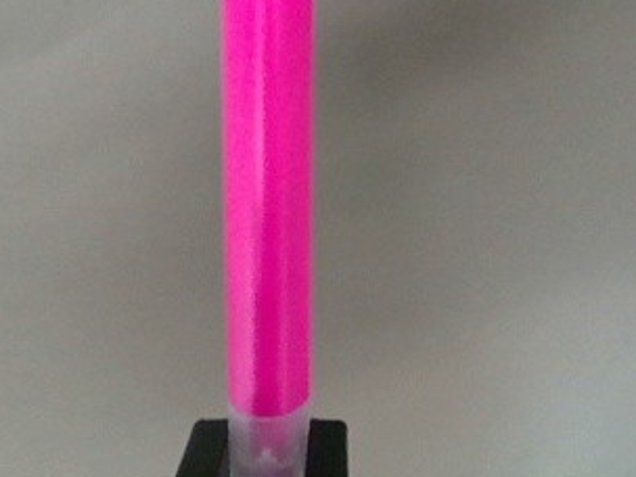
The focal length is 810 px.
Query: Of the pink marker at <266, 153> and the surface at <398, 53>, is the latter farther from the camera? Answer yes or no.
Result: yes
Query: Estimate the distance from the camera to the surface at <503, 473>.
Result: 0.527 m
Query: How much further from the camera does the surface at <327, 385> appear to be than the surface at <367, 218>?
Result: 0.064 m
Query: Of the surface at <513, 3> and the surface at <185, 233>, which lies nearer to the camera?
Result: the surface at <513, 3>
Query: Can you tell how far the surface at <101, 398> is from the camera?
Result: 0.490 m
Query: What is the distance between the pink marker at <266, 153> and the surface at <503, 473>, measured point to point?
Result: 0.451 m
